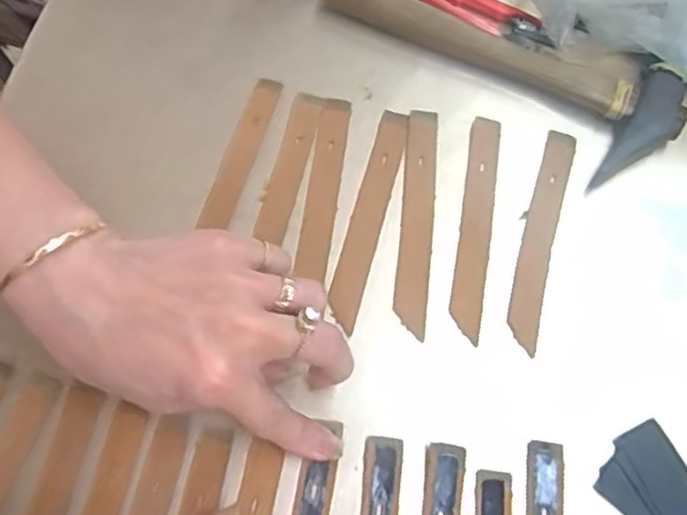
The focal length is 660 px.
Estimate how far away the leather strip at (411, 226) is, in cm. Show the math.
Opposite edges: (424, 112), (407, 330)
True size ≈ 11.6 cm
Size in pixels = √((424 − 407)² + (330 − 112)²) = 219 px
Distance from the camera = focal length × true size / size in pixels = 660 × 11.6 / 219 = 35.0 cm
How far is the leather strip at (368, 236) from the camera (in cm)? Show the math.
Opposite edges: (398, 114), (338, 322)
True size ≈ 11.6 cm
Size in pixels = √((398 − 338)² + (322 − 114)²) = 216 px
Distance from the camera = focal length × true size / size in pixels = 660 × 11.6 / 216 = 35.4 cm
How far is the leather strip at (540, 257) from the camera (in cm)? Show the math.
Opposite edges: (560, 132), (517, 344)
True size ≈ 11.4 cm
Size in pixels = √((560 − 517)² + (344 − 132)²) = 216 px
Distance from the camera = focal length × true size / size in pixels = 660 × 11.4 / 216 = 34.8 cm
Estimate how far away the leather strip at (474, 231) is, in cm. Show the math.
Opposite edges: (488, 119), (463, 335)
True size ≈ 11.6 cm
Size in pixels = √((488 − 463)² + (335 − 119)²) = 217 px
Distance from the camera = focal length × true size / size in pixels = 660 × 11.6 / 217 = 35.3 cm
